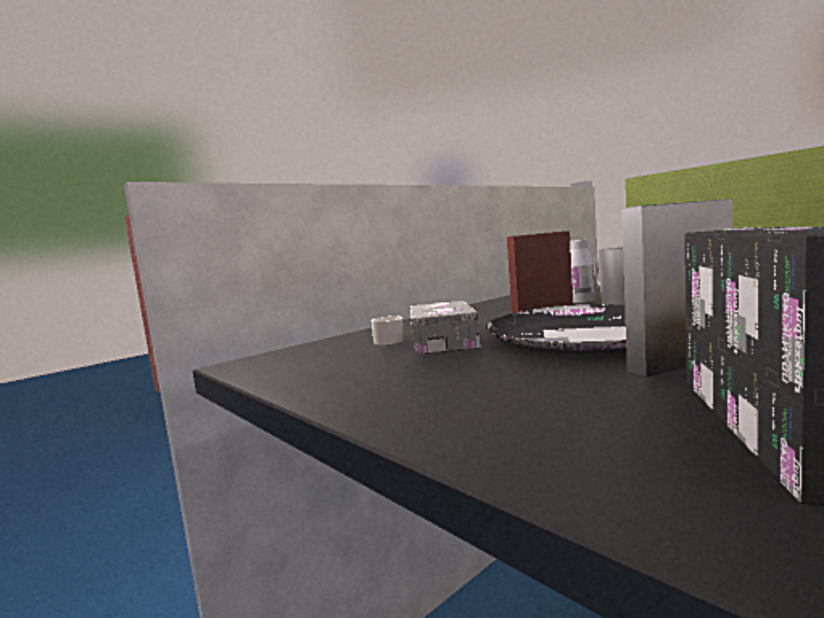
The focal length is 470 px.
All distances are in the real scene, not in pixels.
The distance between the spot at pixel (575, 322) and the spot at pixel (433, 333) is 19.0 cm.
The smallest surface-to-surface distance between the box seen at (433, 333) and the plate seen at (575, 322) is 1.1 cm.
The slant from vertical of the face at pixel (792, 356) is 0°.
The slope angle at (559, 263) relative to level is 90°.
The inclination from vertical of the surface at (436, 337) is 0°.
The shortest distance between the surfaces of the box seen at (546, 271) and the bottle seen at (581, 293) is 3.5 cm.
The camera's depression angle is 8°.
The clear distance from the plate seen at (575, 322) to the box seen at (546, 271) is 5.7 cm.
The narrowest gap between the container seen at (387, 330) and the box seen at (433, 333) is 1.1 cm.
